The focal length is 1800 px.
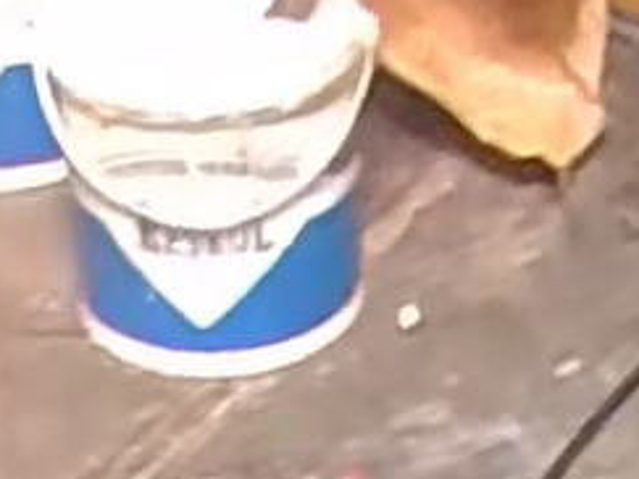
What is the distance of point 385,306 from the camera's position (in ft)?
3.337

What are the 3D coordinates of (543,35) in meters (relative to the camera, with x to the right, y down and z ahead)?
(0.144, -0.132, 1.154)

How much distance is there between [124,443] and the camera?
3.153 feet

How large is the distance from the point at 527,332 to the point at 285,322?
13.3cm

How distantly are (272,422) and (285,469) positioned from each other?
0.032 meters

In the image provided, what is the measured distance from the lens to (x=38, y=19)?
1033 mm

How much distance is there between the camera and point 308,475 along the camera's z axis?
0.937m

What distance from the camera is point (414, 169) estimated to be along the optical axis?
1.099 m

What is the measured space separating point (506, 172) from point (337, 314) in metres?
0.172

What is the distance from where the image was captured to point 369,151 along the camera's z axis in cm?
109.3

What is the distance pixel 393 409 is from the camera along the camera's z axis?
37.54 inches

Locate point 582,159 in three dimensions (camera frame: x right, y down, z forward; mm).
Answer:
(160, -49, 1089)

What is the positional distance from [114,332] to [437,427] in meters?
0.192

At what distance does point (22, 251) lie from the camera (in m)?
1.107

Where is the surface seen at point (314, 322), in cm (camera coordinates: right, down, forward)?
(-0.3, 4.6, 99.6)

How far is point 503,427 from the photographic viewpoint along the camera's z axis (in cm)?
94.5

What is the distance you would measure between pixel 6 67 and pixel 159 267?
0.190 meters

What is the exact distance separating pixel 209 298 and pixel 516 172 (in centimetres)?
23.9
